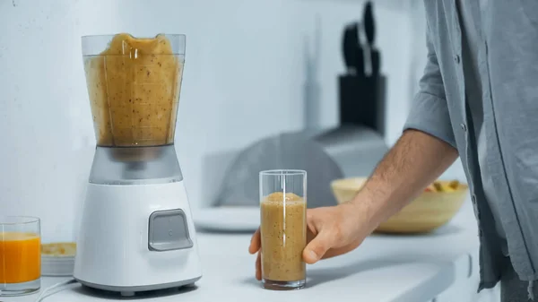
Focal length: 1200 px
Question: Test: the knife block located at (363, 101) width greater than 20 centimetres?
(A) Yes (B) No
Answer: B

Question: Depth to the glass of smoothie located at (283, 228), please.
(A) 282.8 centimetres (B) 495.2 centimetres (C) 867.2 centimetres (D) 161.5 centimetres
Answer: D

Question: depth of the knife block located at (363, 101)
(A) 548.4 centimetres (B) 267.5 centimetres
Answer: B

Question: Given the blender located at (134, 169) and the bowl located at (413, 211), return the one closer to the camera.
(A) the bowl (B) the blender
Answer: B

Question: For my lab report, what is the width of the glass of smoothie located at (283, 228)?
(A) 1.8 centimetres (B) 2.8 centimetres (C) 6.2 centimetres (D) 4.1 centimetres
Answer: C

